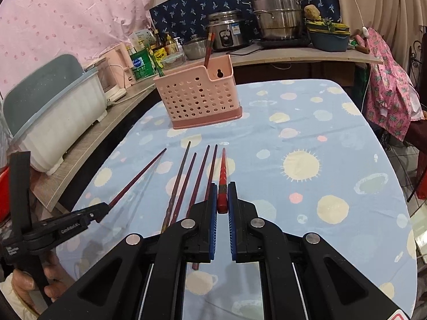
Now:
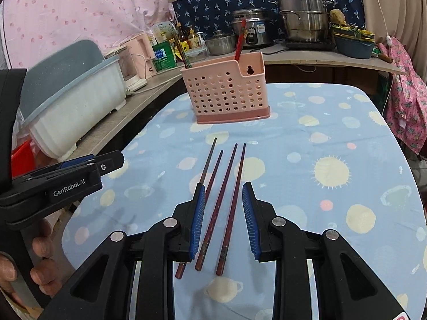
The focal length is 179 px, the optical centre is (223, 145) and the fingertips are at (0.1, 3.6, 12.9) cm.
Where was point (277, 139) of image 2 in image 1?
[247, 138]
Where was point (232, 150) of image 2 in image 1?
[205, 152]
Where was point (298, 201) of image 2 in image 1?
[267, 195]
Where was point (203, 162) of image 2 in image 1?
[178, 165]
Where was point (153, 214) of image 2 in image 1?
[135, 217]
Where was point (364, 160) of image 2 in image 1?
[336, 151]
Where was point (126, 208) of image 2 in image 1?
[112, 214]
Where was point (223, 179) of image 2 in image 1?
[196, 180]
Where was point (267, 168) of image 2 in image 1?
[237, 166]
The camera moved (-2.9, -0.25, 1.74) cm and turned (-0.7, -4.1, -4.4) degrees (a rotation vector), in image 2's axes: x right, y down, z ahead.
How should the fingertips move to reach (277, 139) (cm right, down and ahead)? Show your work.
Same point in image 1: (247, 138)
Lens distortion: too large to triangulate
Estimated depth ~ 33.4 cm
Right of the camera ~ 10.4 cm
Down from the camera ~ -1.1 cm
From the fingertips = (right, down, depth) - fingertips = (10.4, -1.1, 33.4) - (0.1, 3.6, 12.9) = (10.3, -4.7, 20.5) cm
Between the fingers? no
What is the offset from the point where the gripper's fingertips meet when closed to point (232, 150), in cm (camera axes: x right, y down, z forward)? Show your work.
Same point in image 1: (205, 152)
Lens distortion: small
Corrected for the turn = (205, 152) rotated by (0.7, 4.1, 4.4) degrees = (217, 149)
Disparity in x = 217 - 232 = -15 px
Pixels from centre = 217 - 223 = -6 px
Depth = (focal length * move right - pixels from centre * move ahead) / disparity = (179 * (-2.9) - (-6) * 1.74) / (-15) = (-519.1 - (-10.44)) / (-15) = -508.66 / (-15) = 33.9 cm
Right of the camera = (x - centre x) * depth / focal length = (232 - 223) * 33.9 / 179 = 1.7 cm
Down from the camera = (y - centre y) * depth / focal length = (150 - 145) * 33.9 / 179 = 0.9 cm
From the fingertips = (right, down, depth) - fingertips = (1.7, 0.9, 33.9) - (0.1, 3.6, 12.9) = (1.6, -2.7, 21.0) cm
Between the fingers? no
